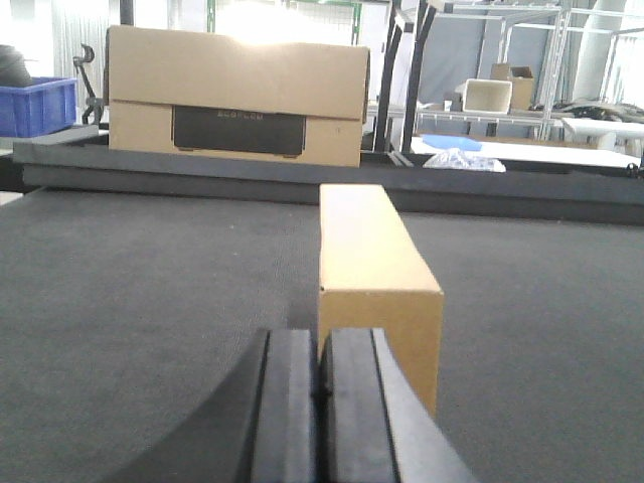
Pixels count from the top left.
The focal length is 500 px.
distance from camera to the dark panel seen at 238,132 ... 942 millimetres
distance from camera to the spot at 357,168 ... 938 millimetres
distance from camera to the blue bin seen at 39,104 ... 1635 millimetres
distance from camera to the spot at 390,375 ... 100 millimetres
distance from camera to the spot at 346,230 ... 304 millimetres
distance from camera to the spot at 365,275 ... 236 millimetres
